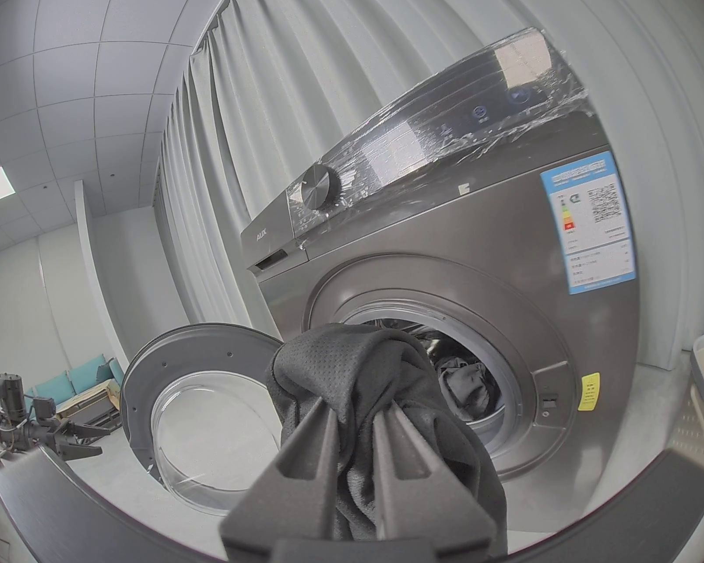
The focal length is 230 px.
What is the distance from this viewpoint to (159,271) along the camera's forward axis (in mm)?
3153

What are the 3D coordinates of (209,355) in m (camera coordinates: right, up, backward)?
(-0.256, -0.135, -0.359)

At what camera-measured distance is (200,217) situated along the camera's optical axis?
4.465ft

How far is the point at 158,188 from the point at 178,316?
2067 millimetres

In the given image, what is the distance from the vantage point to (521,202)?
0.159 meters

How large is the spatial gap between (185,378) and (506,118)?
1.853 ft

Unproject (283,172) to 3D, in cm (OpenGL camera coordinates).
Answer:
(-32.4, 51.6, -98.4)

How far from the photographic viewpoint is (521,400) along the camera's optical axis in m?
0.216

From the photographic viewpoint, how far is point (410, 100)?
0.602ft

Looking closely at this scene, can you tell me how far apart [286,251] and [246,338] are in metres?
0.178

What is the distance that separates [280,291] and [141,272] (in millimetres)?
4222

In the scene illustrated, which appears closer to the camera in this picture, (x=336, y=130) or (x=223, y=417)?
(x=223, y=417)

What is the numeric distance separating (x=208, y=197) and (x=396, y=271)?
147.8 cm

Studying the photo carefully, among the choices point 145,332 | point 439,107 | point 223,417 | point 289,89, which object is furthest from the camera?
point 145,332

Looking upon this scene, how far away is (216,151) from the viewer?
121.6 cm

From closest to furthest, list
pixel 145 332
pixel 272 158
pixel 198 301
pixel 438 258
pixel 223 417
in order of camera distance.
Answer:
pixel 438 258, pixel 223 417, pixel 272 158, pixel 198 301, pixel 145 332

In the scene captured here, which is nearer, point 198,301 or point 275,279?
point 275,279

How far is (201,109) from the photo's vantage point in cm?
116.9

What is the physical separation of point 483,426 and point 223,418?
45.1 cm

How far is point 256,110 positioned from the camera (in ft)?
3.162

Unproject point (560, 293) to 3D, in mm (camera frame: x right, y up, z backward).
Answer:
(189, -13, -162)

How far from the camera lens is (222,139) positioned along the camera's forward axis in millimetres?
1175
